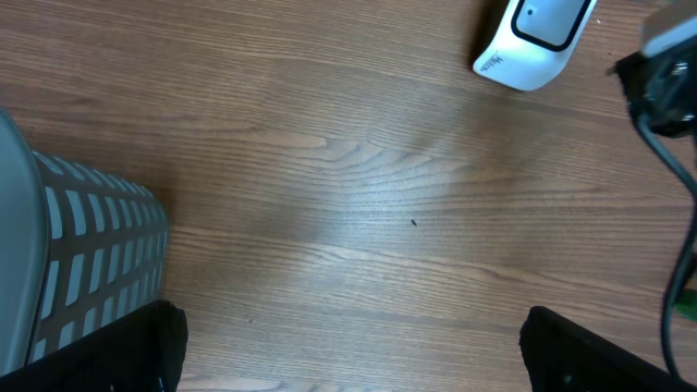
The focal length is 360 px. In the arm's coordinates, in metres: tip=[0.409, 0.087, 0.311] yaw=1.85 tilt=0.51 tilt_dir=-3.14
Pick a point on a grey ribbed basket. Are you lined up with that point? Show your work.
Grey ribbed basket: at (90, 278)
Spot straight below the gripper: (308, 235)
Offset right in the image ≈ -0.132 m
Offset up in the image ≈ -0.011 m
Image right, in the arm's axes = (cos(yaw), sin(yaw)) = (cos(1.85), sin(1.85)) = (-0.276, 0.961)
Image up, in the arm's axes = (-sin(yaw), cos(yaw)) = (-0.961, -0.276)
Move = offset right × image right + offset up × image up = -0.132 × (-0.276, 0.961) + (-0.011) × (-0.961, -0.276) = (0.047, -0.124) m
Goal = tip + move = (0.409, 0.087) + (0.047, -0.124) = (0.456, -0.037) m
Length of the move = √(0.047² + (-0.124)²) = 0.133 m
Lined up (within 0.02 m)? 0.133 ≥ 0.02, so no
